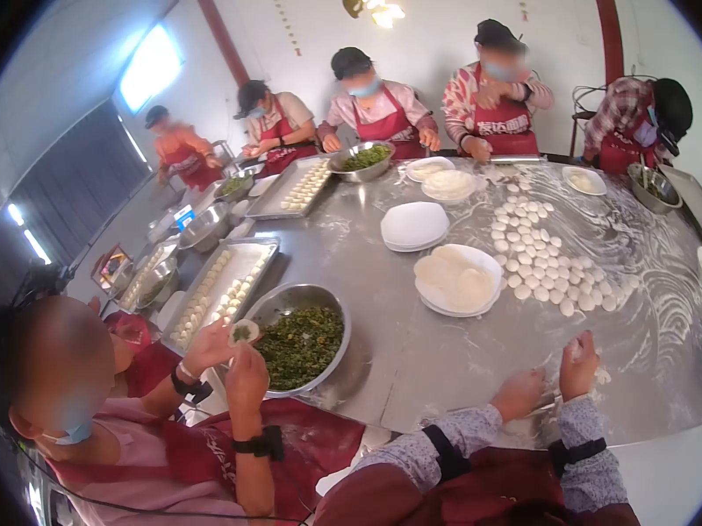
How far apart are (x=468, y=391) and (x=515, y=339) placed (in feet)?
0.46

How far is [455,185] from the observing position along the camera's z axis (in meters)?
0.77

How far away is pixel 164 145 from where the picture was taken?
55.21 inches

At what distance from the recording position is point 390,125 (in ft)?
3.38

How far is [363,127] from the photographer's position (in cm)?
105.1

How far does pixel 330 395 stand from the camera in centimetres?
51.0

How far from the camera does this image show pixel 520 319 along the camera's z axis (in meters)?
0.47

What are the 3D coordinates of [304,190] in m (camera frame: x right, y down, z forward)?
(-0.189, -0.295, 1.059)

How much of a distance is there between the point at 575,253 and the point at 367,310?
0.55m

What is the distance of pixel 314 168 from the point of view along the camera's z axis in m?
1.16

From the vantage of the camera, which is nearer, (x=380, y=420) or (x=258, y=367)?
(x=258, y=367)

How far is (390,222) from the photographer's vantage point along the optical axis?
28.58 inches

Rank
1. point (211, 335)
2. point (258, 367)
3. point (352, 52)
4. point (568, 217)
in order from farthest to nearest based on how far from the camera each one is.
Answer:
point (352, 52), point (568, 217), point (211, 335), point (258, 367)

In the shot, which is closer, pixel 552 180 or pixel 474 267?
pixel 474 267

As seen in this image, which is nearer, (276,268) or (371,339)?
(371,339)

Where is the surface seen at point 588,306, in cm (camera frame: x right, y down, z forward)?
(50.7, 8.7, 40.0)

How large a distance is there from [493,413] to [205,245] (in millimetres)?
1176

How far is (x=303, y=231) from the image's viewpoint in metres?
0.94

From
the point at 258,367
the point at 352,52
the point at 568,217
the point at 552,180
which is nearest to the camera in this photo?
the point at 258,367

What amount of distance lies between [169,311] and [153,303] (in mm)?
100

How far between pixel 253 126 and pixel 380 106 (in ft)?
2.79

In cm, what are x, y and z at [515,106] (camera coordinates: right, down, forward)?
(61.6, -60.5, 75.5)

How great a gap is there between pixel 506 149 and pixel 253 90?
1.27 m
